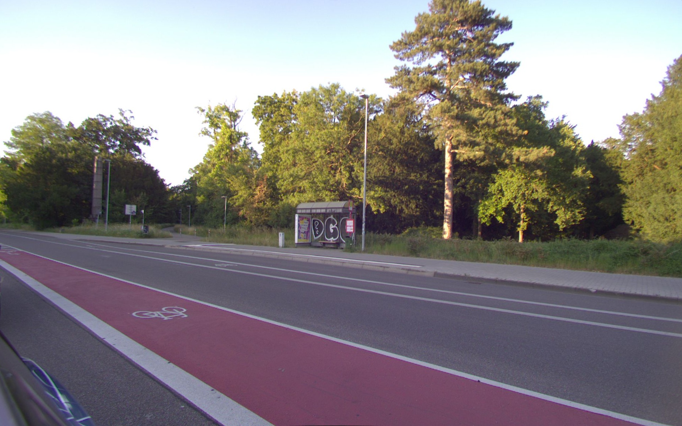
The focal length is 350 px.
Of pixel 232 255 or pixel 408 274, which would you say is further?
pixel 232 255

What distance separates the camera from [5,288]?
25.8ft

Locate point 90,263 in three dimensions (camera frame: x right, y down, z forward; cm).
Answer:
(-918, 189, 1326)

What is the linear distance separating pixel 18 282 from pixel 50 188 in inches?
2234

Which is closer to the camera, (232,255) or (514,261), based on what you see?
(514,261)

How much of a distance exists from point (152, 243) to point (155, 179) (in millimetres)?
39914

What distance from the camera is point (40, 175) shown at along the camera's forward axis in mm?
54968

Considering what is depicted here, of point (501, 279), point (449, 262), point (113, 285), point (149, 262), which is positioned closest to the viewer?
point (113, 285)

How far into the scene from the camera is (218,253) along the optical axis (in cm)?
2030

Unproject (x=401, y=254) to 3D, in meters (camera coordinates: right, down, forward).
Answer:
(3.39, 2.15, 18.23)

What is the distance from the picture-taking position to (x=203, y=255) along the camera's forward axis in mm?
18501

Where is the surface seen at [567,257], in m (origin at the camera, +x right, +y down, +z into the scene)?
(9.09, 1.77, 13.93)

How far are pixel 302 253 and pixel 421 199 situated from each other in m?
28.6

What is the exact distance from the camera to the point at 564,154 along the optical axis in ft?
121

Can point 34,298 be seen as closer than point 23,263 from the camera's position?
Yes

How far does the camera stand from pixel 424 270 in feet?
40.3

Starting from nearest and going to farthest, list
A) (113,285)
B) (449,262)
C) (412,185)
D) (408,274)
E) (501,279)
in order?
(113,285) → (501,279) → (408,274) → (449,262) → (412,185)

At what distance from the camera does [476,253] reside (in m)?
16.3

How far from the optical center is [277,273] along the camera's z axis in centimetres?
1165

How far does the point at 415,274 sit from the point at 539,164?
27.4 meters

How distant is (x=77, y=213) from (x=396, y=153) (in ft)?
169

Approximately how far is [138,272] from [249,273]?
336 cm

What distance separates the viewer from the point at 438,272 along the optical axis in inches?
473
